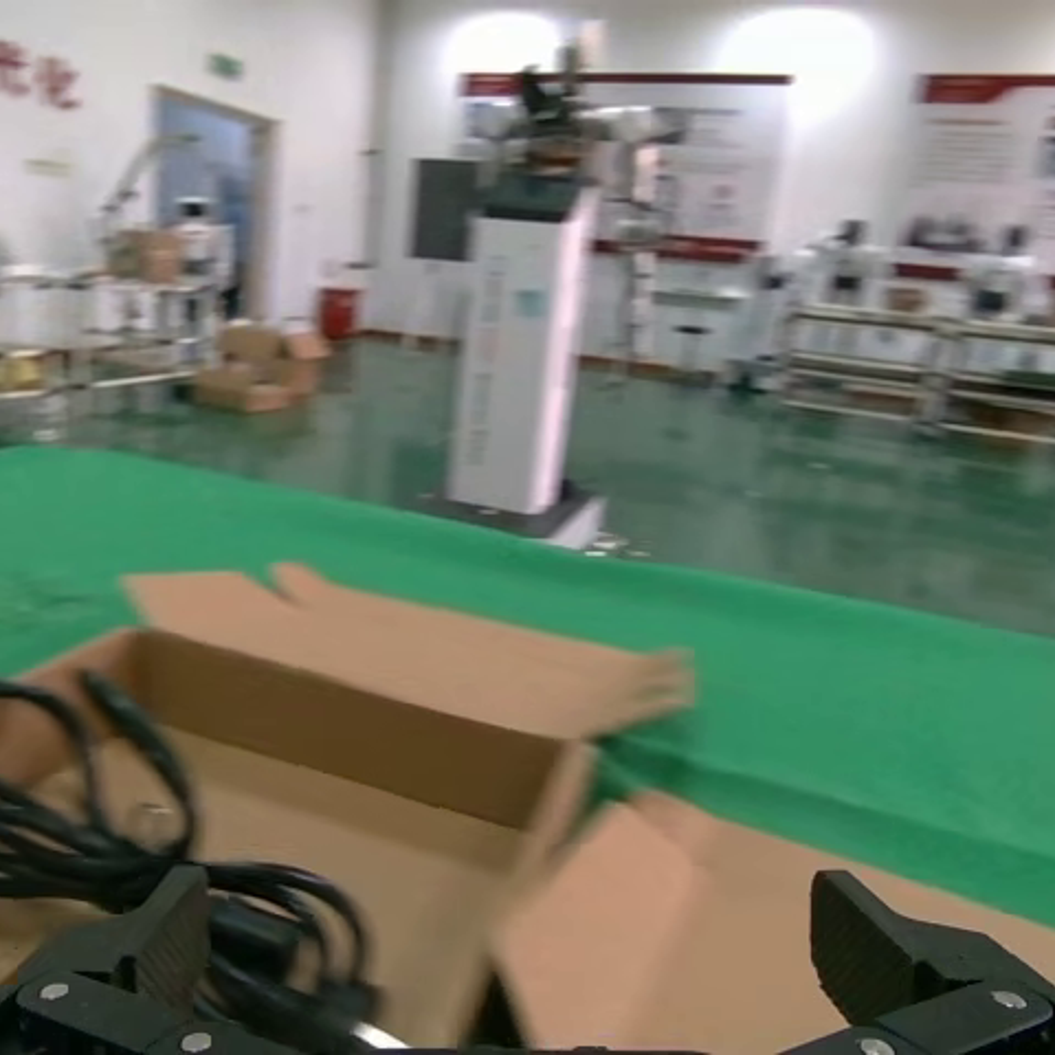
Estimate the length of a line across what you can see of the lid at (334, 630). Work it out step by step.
Physical span ≈ 30.9 cm
Opposite edges: (129, 582), (670, 710)
Apparent span = √((670 - 129)² + (710 - 582)²) = 556 px
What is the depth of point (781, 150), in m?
6.017
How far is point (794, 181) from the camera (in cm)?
604.2
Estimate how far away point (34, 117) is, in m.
4.838
